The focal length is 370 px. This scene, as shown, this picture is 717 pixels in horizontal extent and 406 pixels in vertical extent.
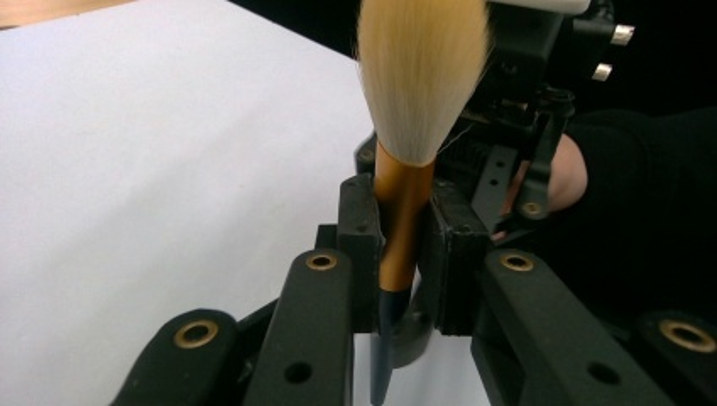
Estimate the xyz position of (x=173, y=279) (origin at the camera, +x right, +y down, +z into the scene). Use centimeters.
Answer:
(-11.0, 4.6, 21.8)

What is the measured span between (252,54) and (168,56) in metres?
0.095

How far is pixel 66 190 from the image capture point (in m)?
0.236

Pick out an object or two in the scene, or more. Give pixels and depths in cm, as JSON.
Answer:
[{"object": "dark pointed handle", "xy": [384, 356], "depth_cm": 12.6}, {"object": "pale bristles", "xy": [423, 76], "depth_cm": 7.1}]

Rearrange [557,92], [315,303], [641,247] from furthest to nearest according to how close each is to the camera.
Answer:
[641,247], [557,92], [315,303]

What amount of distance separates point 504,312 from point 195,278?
203 mm

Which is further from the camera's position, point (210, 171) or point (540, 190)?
point (210, 171)

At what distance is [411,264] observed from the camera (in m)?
0.103

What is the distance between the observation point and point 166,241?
0.233m

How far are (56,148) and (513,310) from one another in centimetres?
31.2

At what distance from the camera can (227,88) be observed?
0.371 meters

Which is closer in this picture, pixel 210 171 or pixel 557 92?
pixel 557 92

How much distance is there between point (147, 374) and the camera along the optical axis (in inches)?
2.07

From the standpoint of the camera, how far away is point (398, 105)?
76 millimetres

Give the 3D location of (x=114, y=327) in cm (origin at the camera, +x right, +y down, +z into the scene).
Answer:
(-12.7, 6.5, 19.0)

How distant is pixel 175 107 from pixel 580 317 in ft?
1.143

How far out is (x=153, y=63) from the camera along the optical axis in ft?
1.181

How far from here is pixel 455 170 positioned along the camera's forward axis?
161 mm
